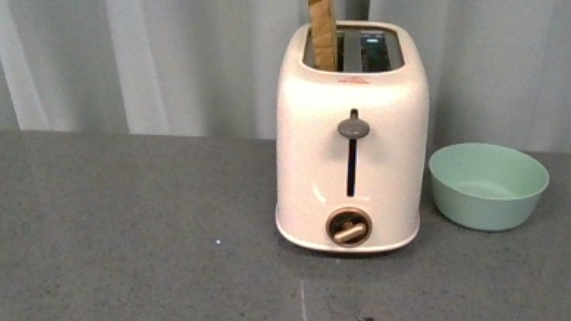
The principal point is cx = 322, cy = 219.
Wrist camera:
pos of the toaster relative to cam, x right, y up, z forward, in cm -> (2.1, 7.2, 43.8)
